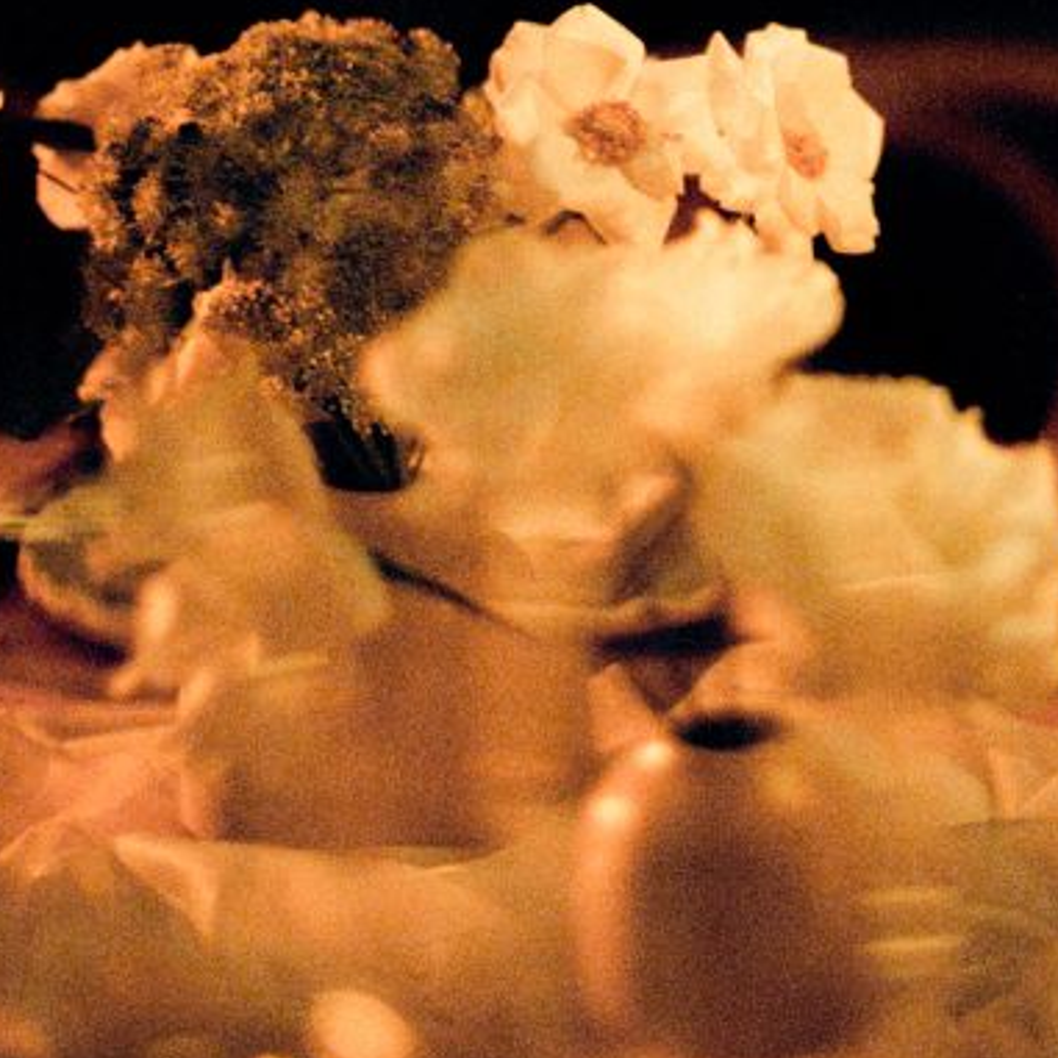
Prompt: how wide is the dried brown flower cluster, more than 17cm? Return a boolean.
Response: False

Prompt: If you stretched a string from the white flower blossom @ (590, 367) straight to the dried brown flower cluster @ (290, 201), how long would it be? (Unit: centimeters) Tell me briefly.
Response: 15.5cm or so.

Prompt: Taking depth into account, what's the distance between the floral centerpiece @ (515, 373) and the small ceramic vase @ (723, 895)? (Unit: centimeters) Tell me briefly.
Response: About 11.7cm, straight-line.

